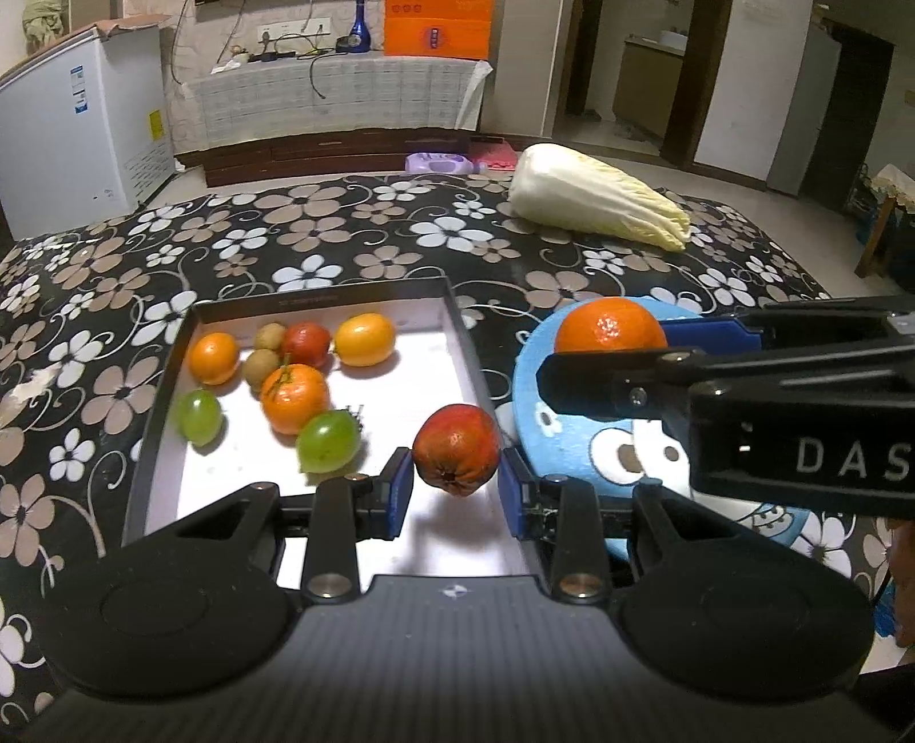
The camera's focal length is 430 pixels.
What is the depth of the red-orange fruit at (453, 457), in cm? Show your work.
Physical size ≈ 3.3 cm
Edge pixels: (440, 488), (476, 406)
Size in pixels = √((476 - 440)² + (488 - 406)²) = 90 px
Depth = focal length · physical size / size in pixels = 430 · 3.3 / 90 = 15.8 cm
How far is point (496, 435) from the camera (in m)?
0.153
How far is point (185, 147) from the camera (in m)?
1.632
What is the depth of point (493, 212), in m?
0.441
